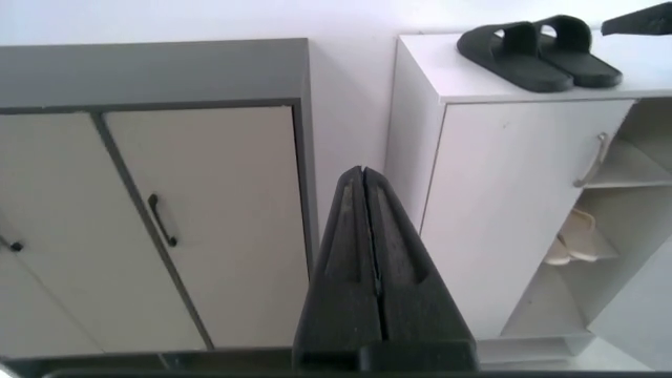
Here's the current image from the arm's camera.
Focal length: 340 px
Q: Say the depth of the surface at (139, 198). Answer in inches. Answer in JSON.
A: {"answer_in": 19.8}
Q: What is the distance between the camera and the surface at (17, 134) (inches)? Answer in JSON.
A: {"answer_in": 17.0}
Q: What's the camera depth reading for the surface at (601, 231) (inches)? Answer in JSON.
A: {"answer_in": 30.5}
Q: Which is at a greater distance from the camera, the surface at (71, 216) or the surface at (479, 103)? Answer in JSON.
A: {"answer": "surface at (71, 216)"}
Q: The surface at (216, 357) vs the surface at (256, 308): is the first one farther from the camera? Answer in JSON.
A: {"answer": true}
